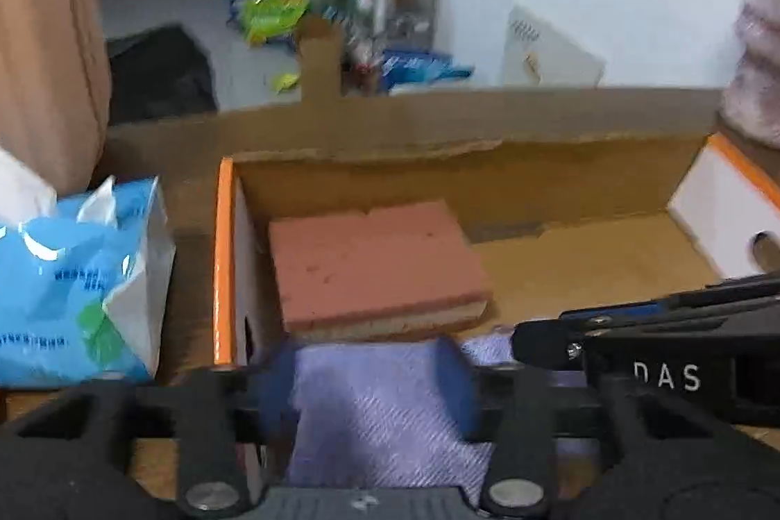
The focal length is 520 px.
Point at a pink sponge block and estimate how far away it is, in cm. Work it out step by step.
Location: (377, 266)
Endpoints: (278, 285), (480, 261)
Size in the image = √((480 - 278)² + (285 - 261)²) = 203 px
Real size ≈ 10.0 cm
Distance = focal length · real size / size in the image = 520 · 10.0 / 203 = 25.6 cm
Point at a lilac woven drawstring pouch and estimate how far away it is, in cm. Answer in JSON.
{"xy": [384, 421], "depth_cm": 17.5}
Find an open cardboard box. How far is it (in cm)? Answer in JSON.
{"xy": [439, 162], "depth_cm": 28.1}
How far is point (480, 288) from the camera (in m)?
0.243
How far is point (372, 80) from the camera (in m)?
1.903
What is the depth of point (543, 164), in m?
0.295
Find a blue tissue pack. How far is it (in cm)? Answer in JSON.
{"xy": [37, 289], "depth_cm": 19.5}
